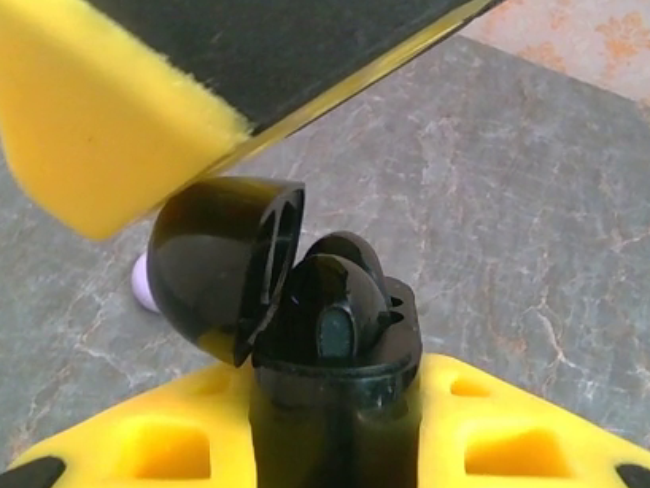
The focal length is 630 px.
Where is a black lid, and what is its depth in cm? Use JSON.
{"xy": [226, 234], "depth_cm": 6.7}
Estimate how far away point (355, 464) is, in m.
0.065
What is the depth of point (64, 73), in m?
0.061
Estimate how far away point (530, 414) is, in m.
0.069
